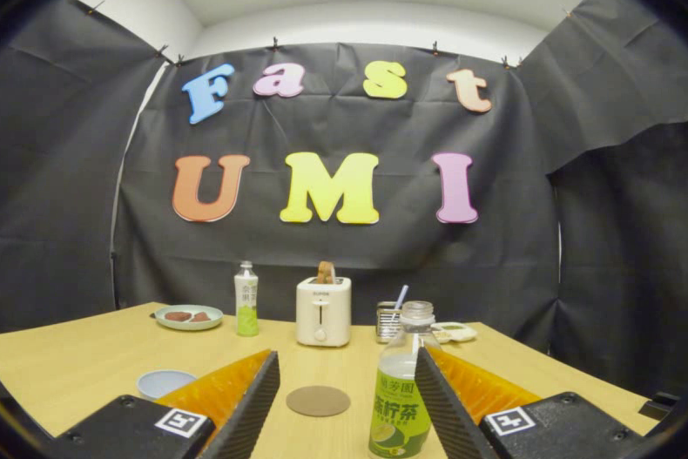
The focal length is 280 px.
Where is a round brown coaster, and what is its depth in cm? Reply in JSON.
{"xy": [319, 401], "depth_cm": 32.5}
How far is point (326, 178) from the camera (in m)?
0.942
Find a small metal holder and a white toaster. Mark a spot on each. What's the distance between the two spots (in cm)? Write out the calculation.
Small metal holder: pixel (387, 321), depth ~ 62.4 cm
White toaster: pixel (322, 311), depth ~ 58.6 cm
Difference across the image ~ 15.3 cm
Depth difference = 62.4 - 58.6 = 3.8 cm
Straight-line distance = sqrt(difference across the image**2 + depth difference**2) = sqrt(15.3**2 + 3.8**2) = 15.8 cm
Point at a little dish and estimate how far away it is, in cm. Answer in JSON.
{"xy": [455, 331], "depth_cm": 61.5}
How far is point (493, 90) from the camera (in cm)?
89.1
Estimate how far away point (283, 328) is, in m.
0.725
